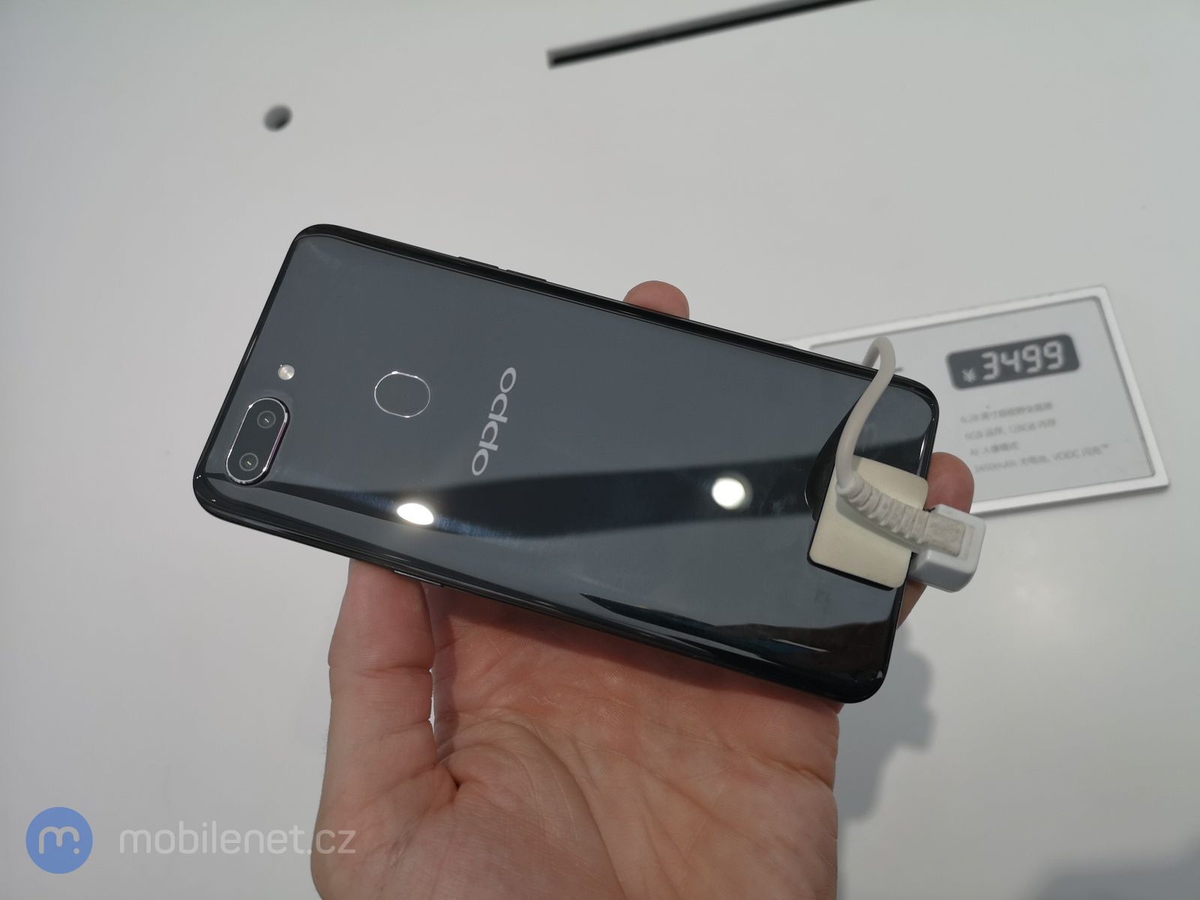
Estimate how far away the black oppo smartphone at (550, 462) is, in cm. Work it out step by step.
Opposite edges: (235, 372), (907, 572)
Real size across the view ≈ 15.8 cm
Apparent size = √((907 − 235)² + (572 − 372)²) = 701 px
Focal length ≈ 940 px
Depth = focal length × real size ÷ apparent size = 940 × 15.8 ÷ 701 = 21.2 cm
